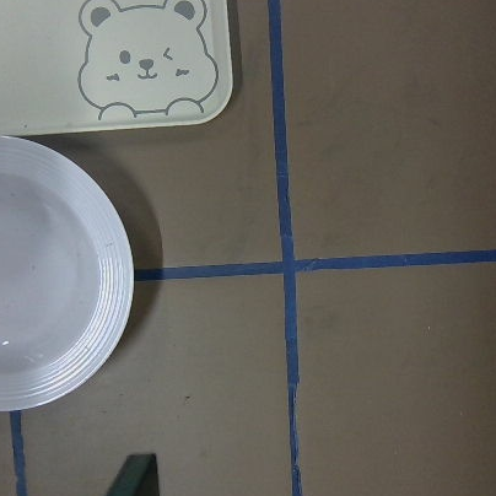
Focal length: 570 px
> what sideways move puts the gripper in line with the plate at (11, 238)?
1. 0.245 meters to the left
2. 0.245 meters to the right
1
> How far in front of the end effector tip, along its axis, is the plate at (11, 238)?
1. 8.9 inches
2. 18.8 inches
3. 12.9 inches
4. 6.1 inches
3
